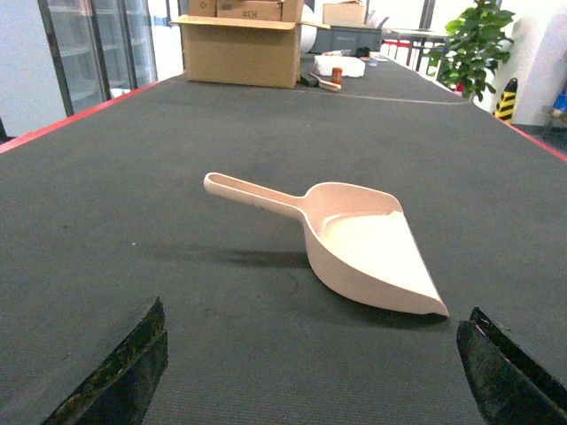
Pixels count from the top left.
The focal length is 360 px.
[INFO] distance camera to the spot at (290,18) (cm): 140.4
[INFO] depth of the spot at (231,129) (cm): 94.8
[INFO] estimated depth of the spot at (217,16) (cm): 143.7
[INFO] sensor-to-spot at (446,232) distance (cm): 53.2
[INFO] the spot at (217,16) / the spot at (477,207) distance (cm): 131.3
